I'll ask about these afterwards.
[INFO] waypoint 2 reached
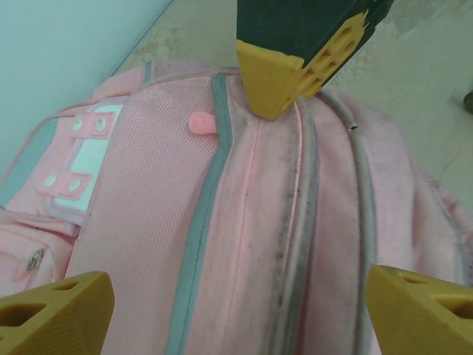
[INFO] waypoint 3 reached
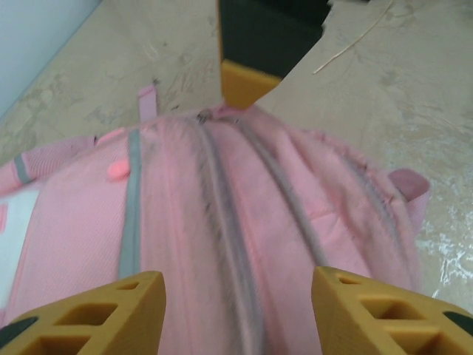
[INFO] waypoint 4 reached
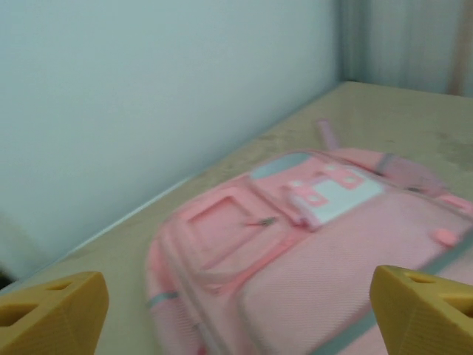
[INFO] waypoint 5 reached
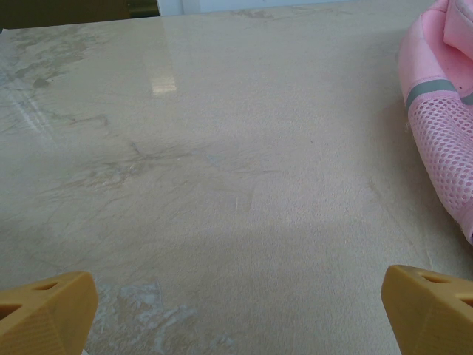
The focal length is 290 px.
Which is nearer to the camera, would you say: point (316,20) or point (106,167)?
point (106,167)
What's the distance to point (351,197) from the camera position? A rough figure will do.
188 mm
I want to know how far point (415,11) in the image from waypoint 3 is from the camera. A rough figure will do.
359 mm
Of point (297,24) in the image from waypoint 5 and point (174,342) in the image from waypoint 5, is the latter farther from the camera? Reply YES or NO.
NO
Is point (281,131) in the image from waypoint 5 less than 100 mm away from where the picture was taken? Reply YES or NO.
NO
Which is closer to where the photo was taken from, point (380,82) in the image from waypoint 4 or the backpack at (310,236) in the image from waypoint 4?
the backpack at (310,236) in the image from waypoint 4
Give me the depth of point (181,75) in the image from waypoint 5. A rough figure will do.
283 mm
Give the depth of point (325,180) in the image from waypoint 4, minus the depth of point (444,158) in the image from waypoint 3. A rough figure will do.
121 mm
